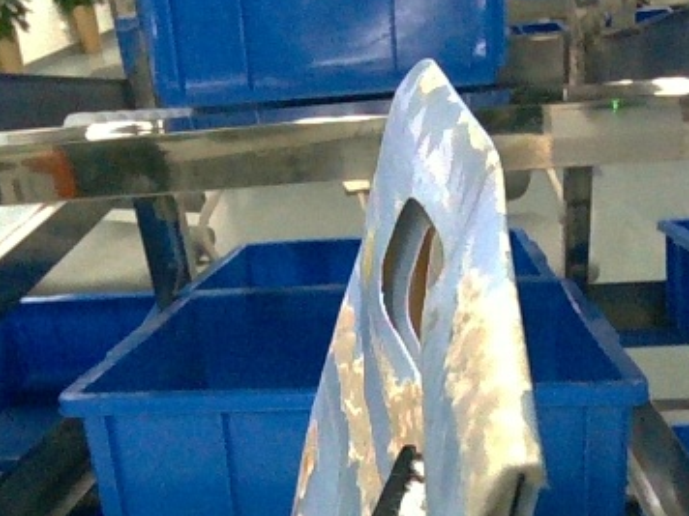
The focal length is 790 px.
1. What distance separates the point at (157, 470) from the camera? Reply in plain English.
0.639 metres from the camera.
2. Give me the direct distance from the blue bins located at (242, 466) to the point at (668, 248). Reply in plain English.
approx 0.756 metres
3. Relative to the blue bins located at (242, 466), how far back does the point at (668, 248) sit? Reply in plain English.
The gap is 0.487 metres.
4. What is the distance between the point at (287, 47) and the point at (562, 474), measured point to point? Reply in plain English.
I get 0.439 metres.
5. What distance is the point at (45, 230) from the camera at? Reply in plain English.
I'd say 0.910 metres.
